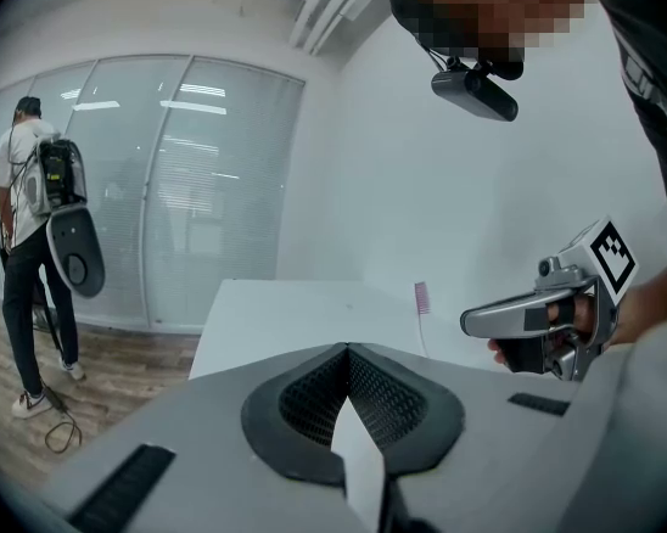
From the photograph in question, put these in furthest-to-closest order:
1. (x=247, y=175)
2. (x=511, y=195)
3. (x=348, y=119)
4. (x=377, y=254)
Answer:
1. (x=247, y=175)
2. (x=348, y=119)
3. (x=377, y=254)
4. (x=511, y=195)

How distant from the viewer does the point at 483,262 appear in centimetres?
41.1

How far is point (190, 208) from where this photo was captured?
46.49 inches

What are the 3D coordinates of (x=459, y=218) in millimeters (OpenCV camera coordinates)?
(380, -142, 472)

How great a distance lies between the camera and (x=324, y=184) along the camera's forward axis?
1447 millimetres

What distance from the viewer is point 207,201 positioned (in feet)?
4.02

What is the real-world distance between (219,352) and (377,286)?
0.67 m

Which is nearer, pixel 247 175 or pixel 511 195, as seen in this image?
pixel 511 195

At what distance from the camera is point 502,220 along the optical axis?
1.179 ft

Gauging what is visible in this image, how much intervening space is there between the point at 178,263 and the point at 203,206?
0.49m

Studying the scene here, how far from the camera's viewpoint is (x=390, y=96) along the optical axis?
71.5cm

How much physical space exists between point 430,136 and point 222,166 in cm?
143.4

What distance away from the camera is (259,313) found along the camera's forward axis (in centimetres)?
42.9

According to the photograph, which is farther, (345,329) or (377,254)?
(377,254)

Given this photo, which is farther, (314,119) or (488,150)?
(314,119)

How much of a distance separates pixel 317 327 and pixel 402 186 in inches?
24.86

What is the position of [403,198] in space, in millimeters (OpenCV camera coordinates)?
(282, -273, 680)

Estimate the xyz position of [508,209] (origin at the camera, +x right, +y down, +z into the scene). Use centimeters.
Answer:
(44.6, -14.0, 34.2)

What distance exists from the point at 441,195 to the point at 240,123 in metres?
1.58

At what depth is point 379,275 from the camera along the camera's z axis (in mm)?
809

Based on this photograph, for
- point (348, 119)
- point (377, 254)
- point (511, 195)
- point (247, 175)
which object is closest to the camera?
point (511, 195)

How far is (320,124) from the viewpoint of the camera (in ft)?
4.59

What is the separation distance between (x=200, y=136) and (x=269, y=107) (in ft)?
2.04
